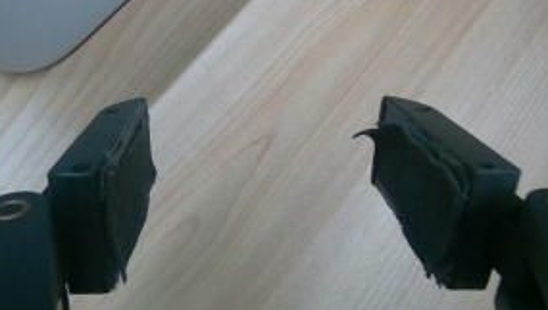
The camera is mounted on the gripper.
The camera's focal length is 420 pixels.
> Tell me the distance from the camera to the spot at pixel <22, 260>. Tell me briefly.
It's about 5.8 cm away.
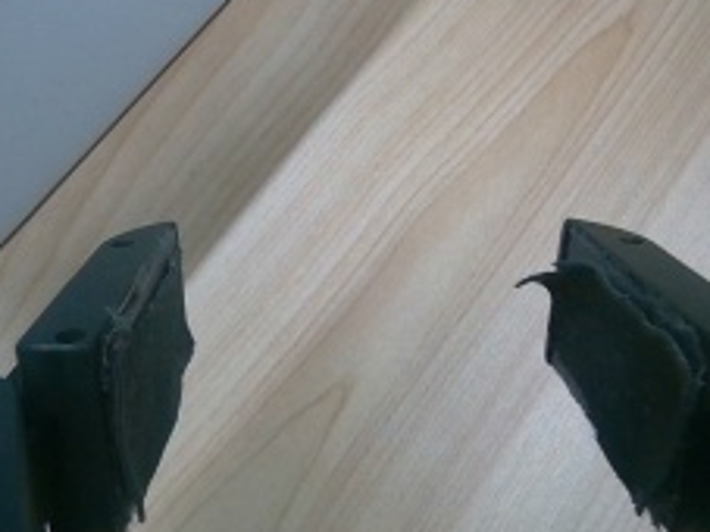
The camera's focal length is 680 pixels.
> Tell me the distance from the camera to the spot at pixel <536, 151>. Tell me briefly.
It's about 19.9 cm away.
